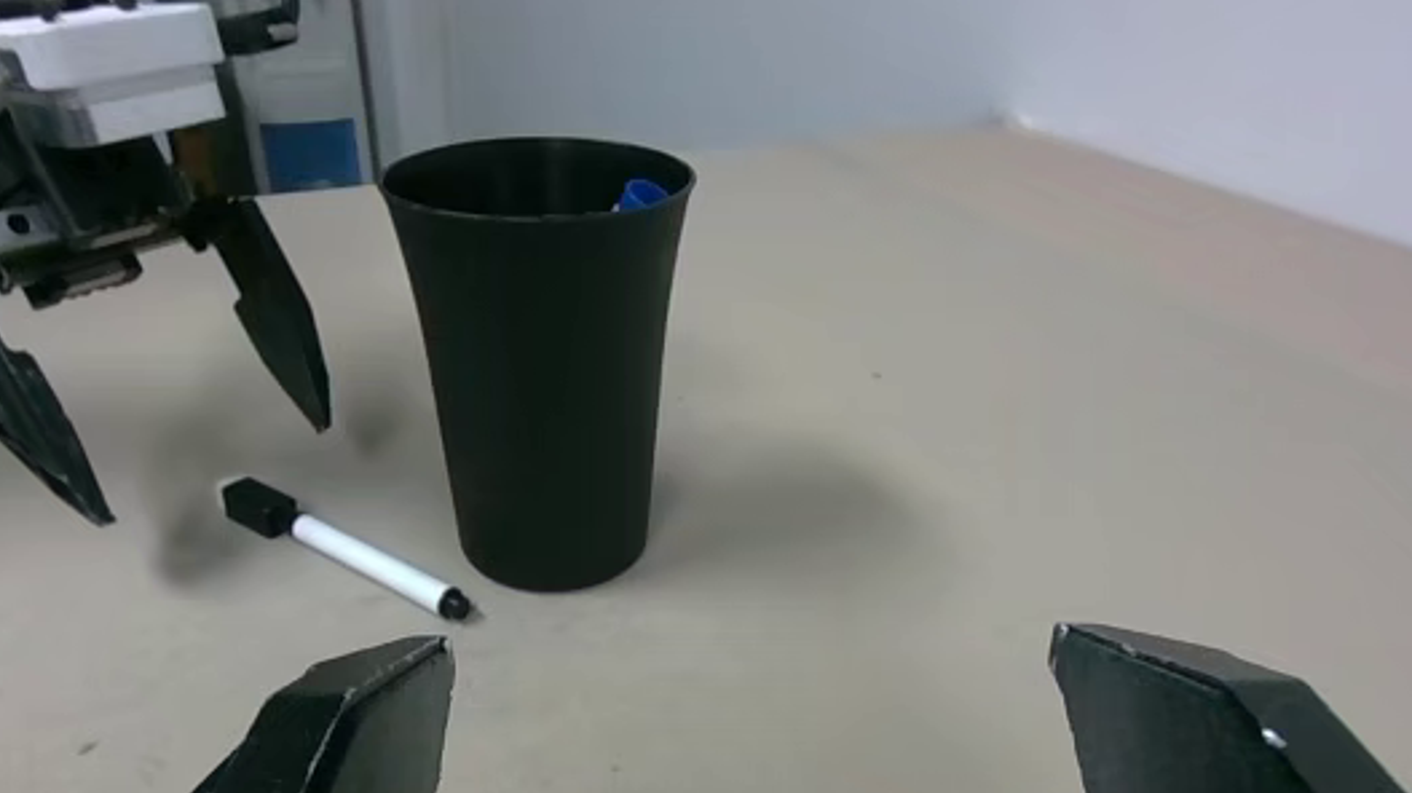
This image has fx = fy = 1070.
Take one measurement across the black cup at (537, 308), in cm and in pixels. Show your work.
Real span ≈ 12.1 cm
Edges: (537, 140), (537, 590)
Apparent span = 590 - 140 = 450 px
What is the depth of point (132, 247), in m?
0.301
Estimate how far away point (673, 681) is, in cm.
26.7
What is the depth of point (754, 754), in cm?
24.5
